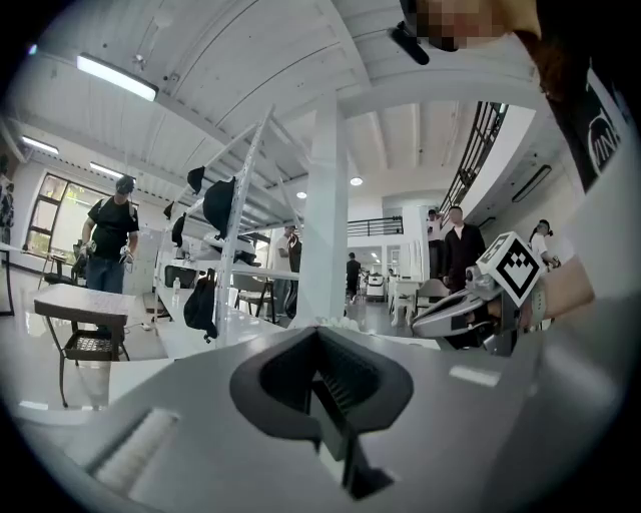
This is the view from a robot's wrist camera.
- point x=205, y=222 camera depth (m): 1.29
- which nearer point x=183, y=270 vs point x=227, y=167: point x=227, y=167
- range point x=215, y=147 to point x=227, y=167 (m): 1.59
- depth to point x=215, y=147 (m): 1.93
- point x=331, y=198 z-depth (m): 0.88
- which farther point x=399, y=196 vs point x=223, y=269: point x=399, y=196
